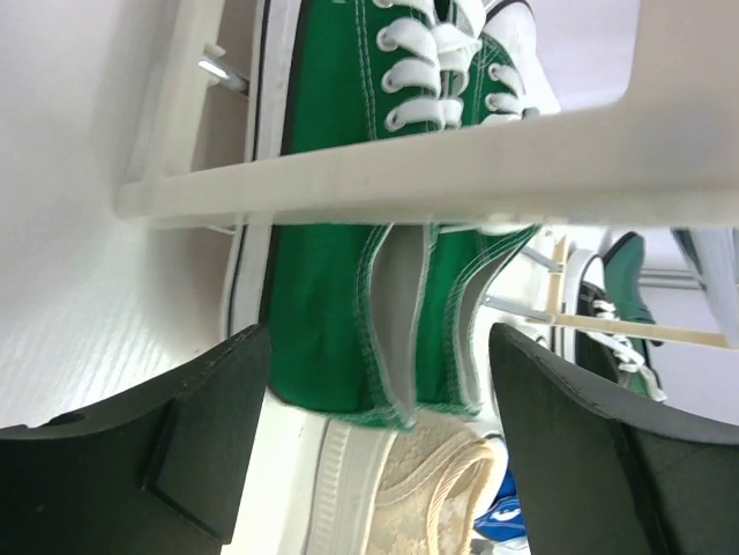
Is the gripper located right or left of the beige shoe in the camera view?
Left

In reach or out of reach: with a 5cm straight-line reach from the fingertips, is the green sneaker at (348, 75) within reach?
No

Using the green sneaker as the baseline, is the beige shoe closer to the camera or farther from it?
Farther

